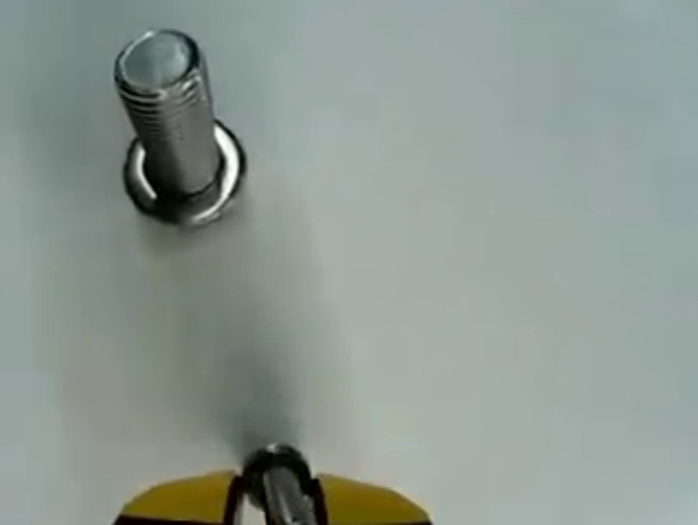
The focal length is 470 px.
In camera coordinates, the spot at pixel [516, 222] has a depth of 162 millimetres.
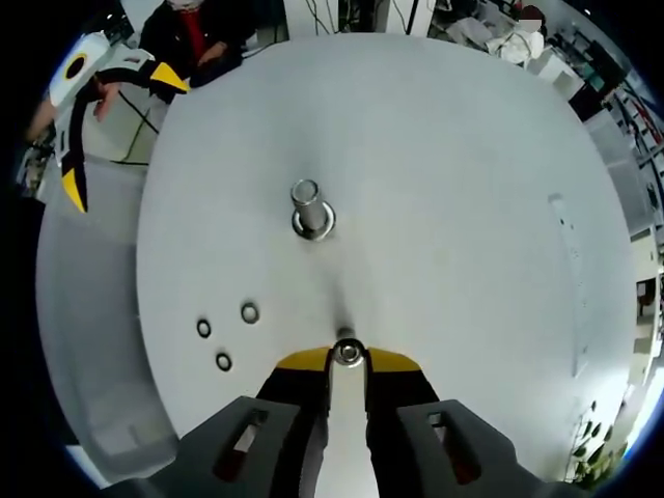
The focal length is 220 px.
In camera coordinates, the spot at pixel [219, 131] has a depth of 222 millimetres.
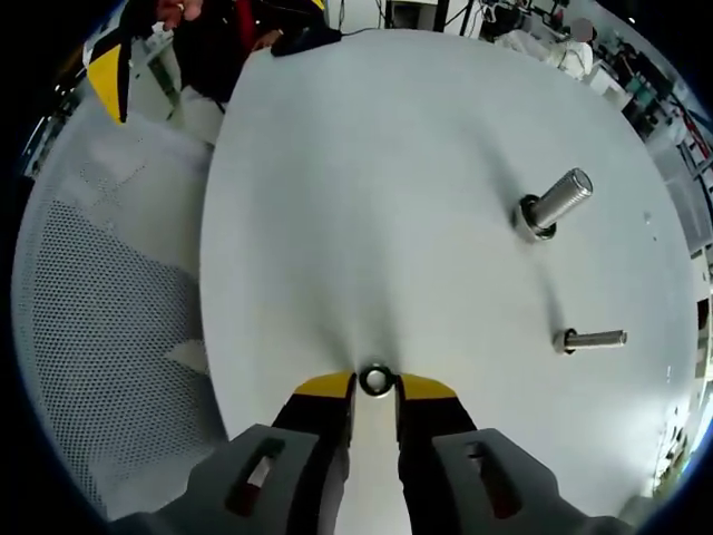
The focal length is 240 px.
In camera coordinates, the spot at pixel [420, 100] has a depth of 179 millimetres.
